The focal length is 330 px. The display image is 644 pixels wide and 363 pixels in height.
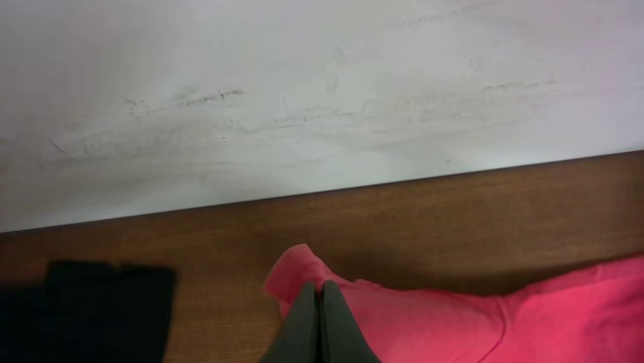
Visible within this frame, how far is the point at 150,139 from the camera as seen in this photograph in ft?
0.71

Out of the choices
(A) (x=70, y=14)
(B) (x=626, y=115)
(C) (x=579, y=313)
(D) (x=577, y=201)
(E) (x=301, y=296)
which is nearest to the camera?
(E) (x=301, y=296)

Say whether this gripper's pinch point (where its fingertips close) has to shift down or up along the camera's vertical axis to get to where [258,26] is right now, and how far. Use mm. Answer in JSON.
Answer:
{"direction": "up", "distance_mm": 103}

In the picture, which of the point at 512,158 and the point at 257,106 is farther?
the point at 512,158

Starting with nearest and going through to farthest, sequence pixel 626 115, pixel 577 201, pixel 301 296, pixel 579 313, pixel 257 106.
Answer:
1. pixel 301 296
2. pixel 257 106
3. pixel 626 115
4. pixel 579 313
5. pixel 577 201

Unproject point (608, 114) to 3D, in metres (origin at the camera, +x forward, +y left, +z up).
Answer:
(0.262, -0.231, 0.054)

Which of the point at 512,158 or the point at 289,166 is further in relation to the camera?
the point at 512,158

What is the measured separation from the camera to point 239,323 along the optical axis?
0.965ft

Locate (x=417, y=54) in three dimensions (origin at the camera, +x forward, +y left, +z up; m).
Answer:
(0.175, -0.050, 0.068)

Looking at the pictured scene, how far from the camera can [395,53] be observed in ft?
0.56

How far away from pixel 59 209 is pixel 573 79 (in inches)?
16.74

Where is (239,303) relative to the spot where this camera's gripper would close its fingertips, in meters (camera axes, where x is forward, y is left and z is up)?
(0.205, 0.076, -0.078)

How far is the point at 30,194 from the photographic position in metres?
0.26

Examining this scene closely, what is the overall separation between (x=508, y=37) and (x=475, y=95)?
4.8cm

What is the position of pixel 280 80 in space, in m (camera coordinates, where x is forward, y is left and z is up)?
(0.180, 0.024, 0.056)

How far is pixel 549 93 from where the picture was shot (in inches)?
8.79

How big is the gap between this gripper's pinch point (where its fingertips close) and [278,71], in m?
0.12

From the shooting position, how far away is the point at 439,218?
1.071 ft

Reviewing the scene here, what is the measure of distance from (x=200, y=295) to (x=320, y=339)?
0.27m

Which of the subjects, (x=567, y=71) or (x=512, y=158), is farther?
(x=512, y=158)

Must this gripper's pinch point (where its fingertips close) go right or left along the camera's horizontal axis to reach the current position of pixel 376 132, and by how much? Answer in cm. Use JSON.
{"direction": "right", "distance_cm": 4.1}

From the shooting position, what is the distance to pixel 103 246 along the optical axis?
32.4 centimetres

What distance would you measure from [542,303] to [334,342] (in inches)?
12.20

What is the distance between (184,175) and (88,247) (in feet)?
0.49

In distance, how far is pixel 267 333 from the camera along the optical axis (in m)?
0.29

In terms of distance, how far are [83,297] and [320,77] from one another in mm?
305

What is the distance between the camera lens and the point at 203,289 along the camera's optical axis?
0.31m
